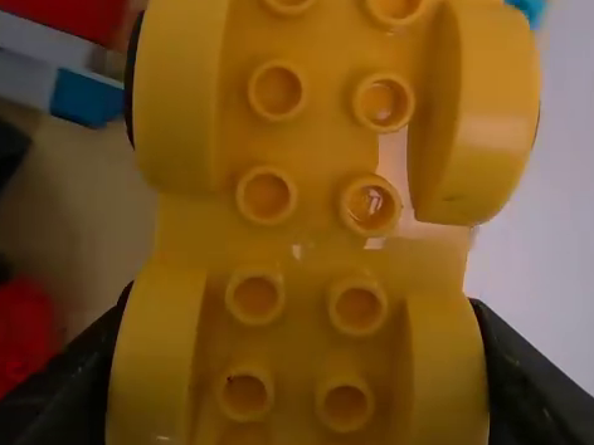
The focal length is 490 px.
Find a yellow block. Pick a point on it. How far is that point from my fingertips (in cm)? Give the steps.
Where the fingertips would meet: at (281, 333), depth: about 9.5 cm
Yellow block: at (300, 319), depth: about 7.4 cm
Ahead = object depth - fingertip depth = 7.4 - 9.5 = -2.1 cm
Right of the fingertips: about 0.3 cm
Down from the fingertips: about -1.0 cm
Total distance = sqrt(ahead^2 + right^2 + down^2) = sqrt((-2.1)^2 + 0.3^2 + (-1.0)^2) = 2.3 cm
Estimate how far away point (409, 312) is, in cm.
7.2
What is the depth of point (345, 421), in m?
0.075
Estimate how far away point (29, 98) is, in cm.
11.4
